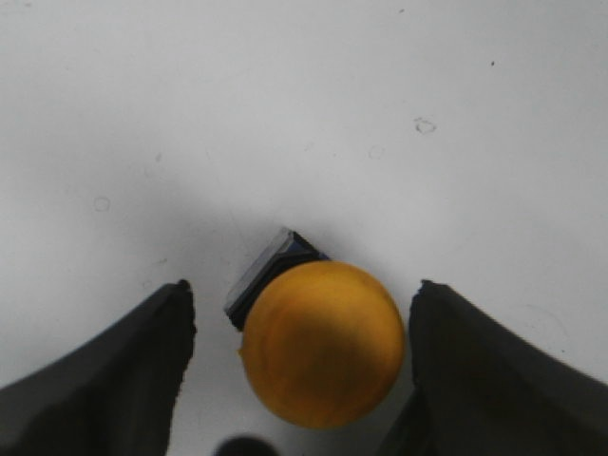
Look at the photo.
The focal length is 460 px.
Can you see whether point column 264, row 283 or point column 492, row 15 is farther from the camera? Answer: Point column 492, row 15
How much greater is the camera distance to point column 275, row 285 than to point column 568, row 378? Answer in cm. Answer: 3.4 cm
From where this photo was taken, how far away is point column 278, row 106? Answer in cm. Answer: 18.1 cm
